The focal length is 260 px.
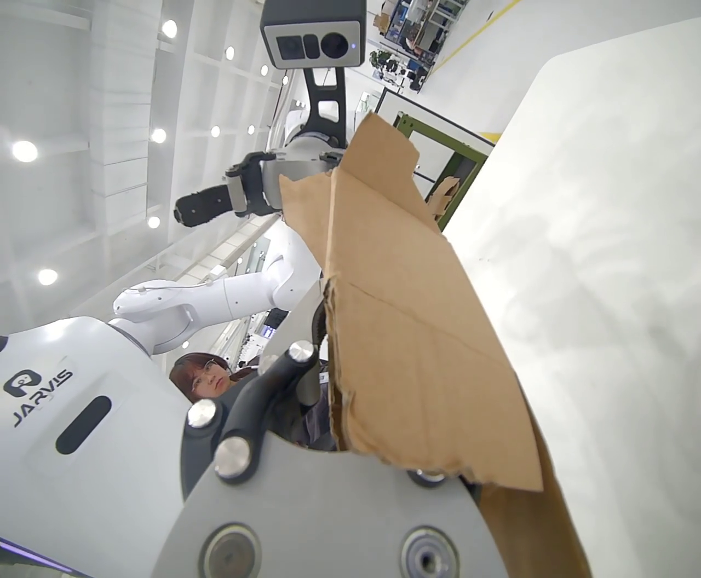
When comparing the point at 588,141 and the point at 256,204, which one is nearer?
the point at 256,204

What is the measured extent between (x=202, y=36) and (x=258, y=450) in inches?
227.84

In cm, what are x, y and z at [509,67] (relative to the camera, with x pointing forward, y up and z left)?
(160.4, 139.4, -112.4)

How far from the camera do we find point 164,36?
3333 millimetres

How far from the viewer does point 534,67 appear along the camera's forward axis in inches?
51.56

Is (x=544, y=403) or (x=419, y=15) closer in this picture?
(x=544, y=403)

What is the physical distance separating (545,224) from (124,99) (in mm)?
4982

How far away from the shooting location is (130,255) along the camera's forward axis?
4.425 m

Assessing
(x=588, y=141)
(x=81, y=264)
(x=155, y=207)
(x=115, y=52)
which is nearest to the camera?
(x=588, y=141)

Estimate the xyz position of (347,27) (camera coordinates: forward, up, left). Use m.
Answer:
(0.150, 0.152, -0.004)

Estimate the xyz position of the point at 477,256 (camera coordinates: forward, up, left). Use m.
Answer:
(0.457, 0.036, -0.242)

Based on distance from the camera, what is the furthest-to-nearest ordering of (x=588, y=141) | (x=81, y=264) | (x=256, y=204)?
(x=81, y=264), (x=588, y=141), (x=256, y=204)

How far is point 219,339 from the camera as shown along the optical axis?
205.96 inches

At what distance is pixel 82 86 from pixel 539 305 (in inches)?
194.47

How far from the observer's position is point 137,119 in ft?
11.880

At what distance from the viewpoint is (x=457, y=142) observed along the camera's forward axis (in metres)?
0.853

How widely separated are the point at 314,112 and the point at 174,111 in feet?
16.855

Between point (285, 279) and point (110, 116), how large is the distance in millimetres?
4604

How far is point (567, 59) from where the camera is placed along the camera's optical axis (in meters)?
0.380

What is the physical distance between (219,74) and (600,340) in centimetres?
599.8

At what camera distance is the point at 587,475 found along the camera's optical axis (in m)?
0.185

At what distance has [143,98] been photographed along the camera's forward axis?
3.556m

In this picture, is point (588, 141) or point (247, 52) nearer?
point (588, 141)
